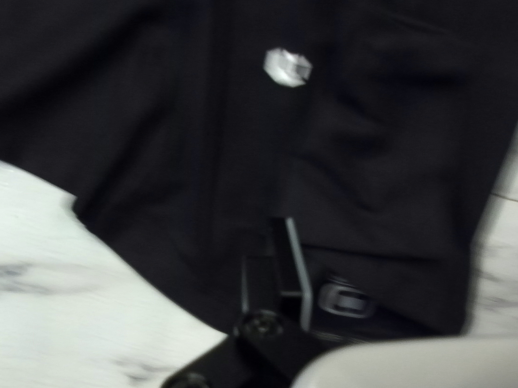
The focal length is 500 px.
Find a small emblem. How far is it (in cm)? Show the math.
Location: (286, 64)
Endpoints: (265, 61), (309, 75)
Size in the image = sqrt((309 - 265)^2 + (75 - 61)^2) = 46 px
Real size ≈ 3.1 cm
Depth = focal length * real size / size in the image = 500 * 3.1 / 46 = 33.7 cm
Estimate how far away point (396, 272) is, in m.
0.377
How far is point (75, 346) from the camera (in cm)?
38.1
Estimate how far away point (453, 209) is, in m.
0.365
